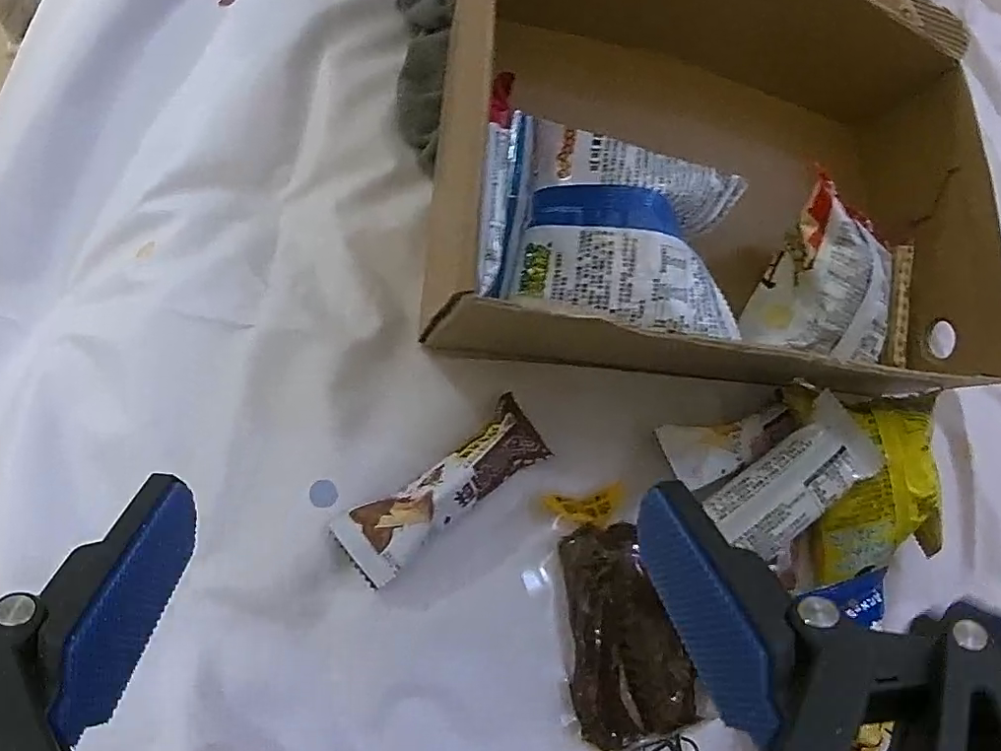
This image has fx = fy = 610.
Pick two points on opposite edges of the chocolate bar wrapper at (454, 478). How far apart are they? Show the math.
Real size ≈ 8.4 cm
Opposite edges: (351, 559), (530, 421)
Size in pixels = √((530 − 351)² + (559 − 421)²) = 226 px
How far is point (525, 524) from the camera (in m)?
0.22
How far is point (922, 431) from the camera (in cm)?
19.0
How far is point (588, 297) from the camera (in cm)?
22.5
